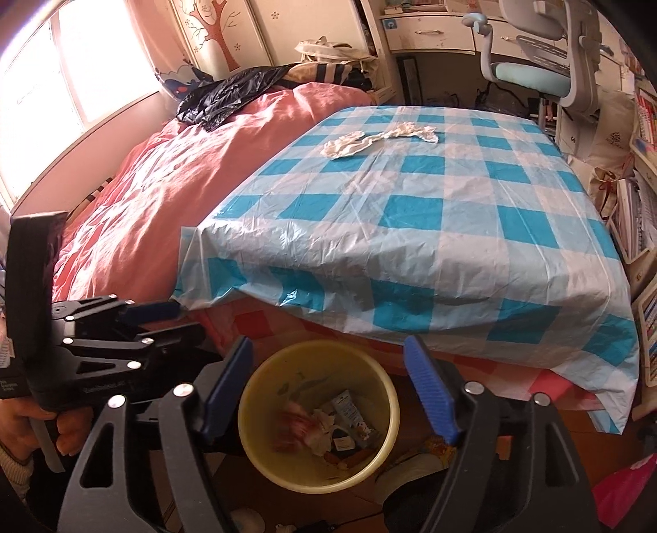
Q: In three-dimensional space, how far apart are the spot at pixel x=193, y=333 and the spot at pixel x=513, y=315?
A: About 0.242 metres
Q: Length of the straight line joining the spot at pixel x=497, y=184 and the spot at pixel x=322, y=422?
A: About 0.529 metres
Q: I'd like the distance from the camera to the spot at pixel x=497, y=184.
A: About 0.222 metres
Q: Given 0.075 metres, is the spot at pixel x=193, y=333 nearer the camera than that? (Y/N)
A: N
Q: is the camera less than 0.4 metres away from the spot at pixel x=302, y=249
(Y/N)
A: Y
Q: quick check: the spot at pixel x=322, y=422 or the spot at pixel x=513, y=315 closer to cam?
A: The spot at pixel x=513, y=315
